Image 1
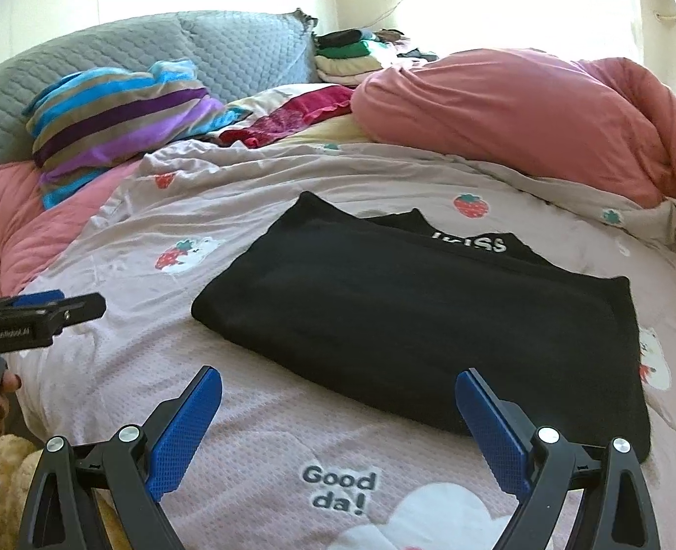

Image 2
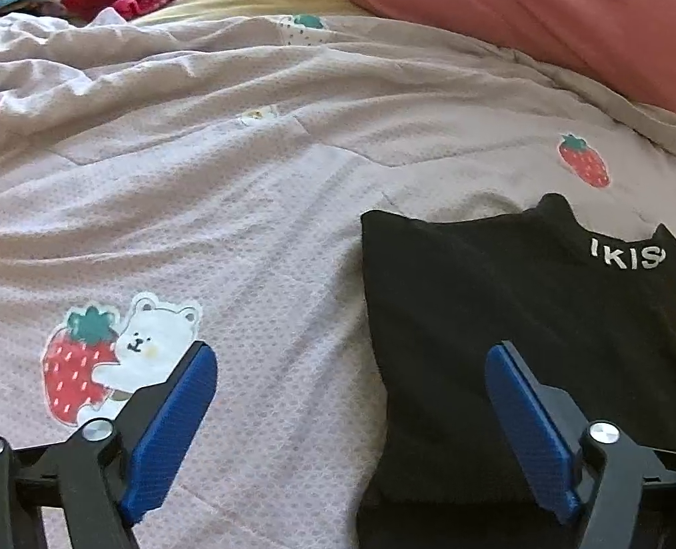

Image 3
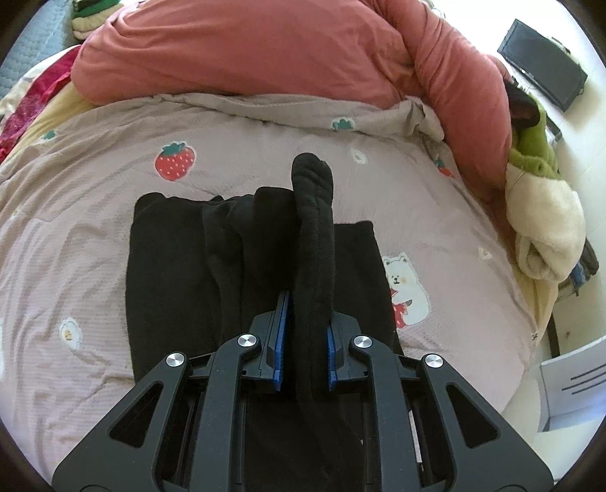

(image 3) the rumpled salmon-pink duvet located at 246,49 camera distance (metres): 0.25
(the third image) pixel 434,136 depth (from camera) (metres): 0.38
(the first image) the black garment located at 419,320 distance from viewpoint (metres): 0.23
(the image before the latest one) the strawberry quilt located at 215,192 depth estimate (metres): 0.26
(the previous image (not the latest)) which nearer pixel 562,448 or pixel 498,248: pixel 562,448
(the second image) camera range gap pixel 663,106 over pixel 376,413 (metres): 0.17
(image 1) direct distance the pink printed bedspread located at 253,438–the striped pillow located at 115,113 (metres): 0.73
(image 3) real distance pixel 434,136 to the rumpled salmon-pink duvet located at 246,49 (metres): 0.38
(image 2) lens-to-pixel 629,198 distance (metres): 0.32
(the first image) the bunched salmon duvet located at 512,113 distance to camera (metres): 0.40
